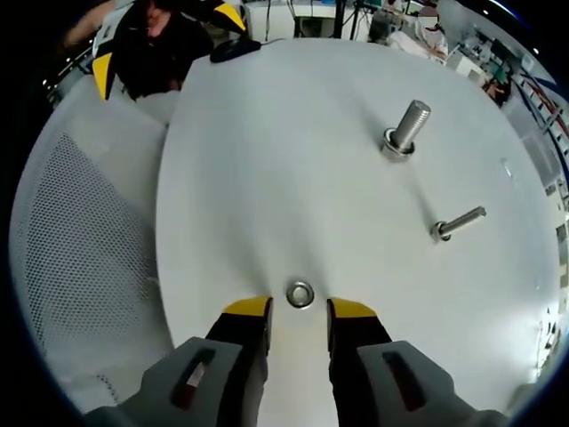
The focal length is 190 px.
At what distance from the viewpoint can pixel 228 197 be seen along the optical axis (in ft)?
0.493

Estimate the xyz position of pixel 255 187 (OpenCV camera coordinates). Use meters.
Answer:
(-0.029, -0.025, 0.153)

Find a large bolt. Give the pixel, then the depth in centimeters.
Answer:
(408, 124), 12.3 centimeters

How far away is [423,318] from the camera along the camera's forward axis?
0.111m

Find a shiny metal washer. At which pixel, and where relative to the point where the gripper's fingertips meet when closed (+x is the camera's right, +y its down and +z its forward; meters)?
(301, 294), offset (0.003, -0.008, -0.002)

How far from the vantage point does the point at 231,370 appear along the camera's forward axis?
44 mm

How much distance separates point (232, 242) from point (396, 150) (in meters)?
0.165

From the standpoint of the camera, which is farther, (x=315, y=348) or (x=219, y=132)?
(x=219, y=132)

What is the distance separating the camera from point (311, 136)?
0.566 feet

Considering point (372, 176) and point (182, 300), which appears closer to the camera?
point (182, 300)

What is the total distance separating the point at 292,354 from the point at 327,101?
0.255 metres

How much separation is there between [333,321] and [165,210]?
0.163m

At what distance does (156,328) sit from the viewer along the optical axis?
0.372 ft

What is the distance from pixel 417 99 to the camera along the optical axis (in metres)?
0.214

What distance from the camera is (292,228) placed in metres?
0.141

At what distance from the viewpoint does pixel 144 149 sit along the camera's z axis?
0.550 ft

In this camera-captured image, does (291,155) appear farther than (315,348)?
Yes

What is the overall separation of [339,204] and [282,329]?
104 millimetres

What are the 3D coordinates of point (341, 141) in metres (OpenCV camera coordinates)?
(0.050, -0.074, 0.170)
